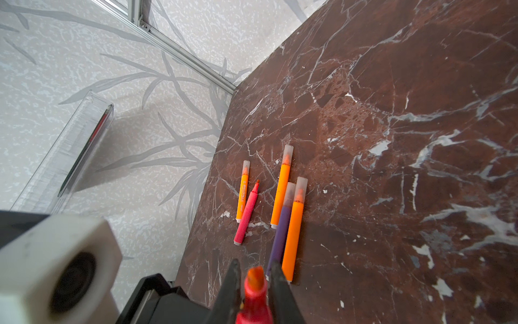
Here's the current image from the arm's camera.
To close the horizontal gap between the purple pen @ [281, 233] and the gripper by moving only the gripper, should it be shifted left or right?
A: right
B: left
A
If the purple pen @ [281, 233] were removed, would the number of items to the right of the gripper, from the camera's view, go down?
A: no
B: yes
B
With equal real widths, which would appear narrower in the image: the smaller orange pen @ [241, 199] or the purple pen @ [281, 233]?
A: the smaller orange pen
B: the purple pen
A
